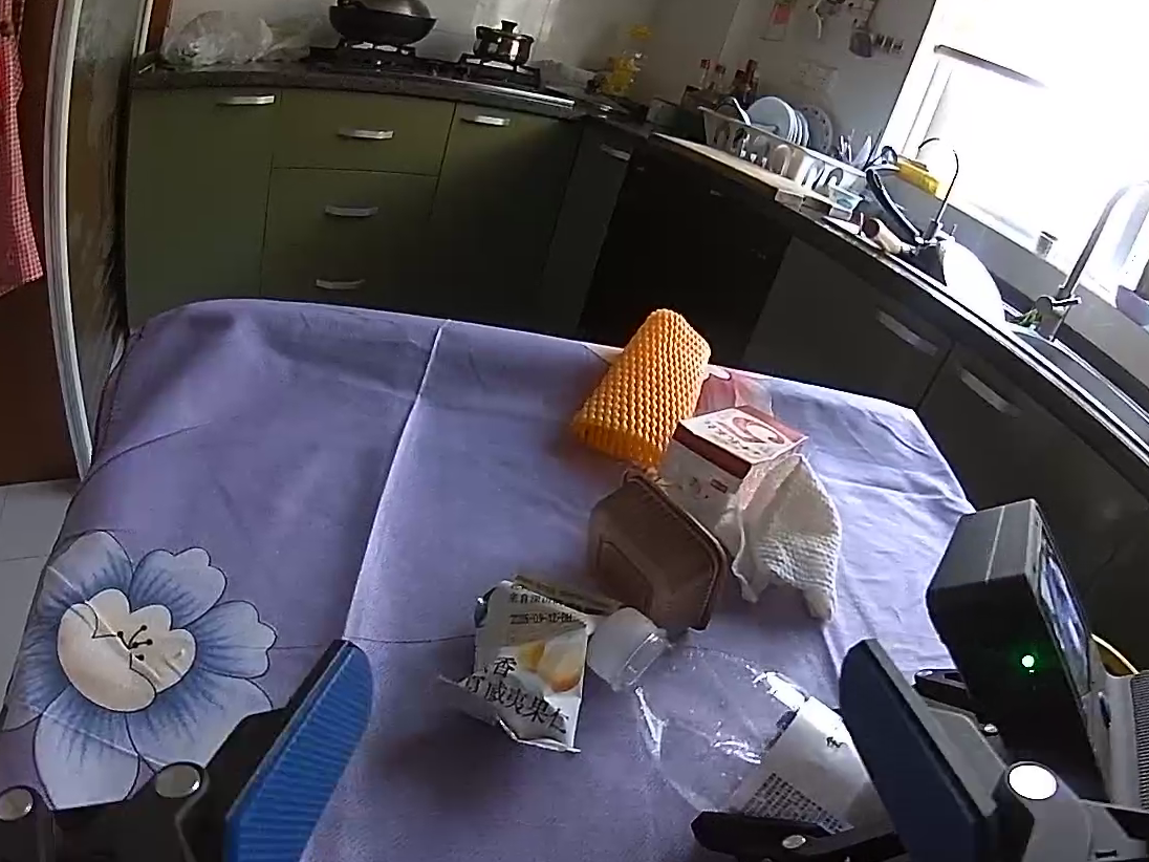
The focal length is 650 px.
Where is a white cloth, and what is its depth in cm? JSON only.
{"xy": [786, 537], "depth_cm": 35.1}
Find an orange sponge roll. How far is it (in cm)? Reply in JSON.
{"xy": [652, 386], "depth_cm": 43.1}
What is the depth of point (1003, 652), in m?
0.132
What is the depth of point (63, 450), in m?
0.981
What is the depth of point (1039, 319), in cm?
107.4
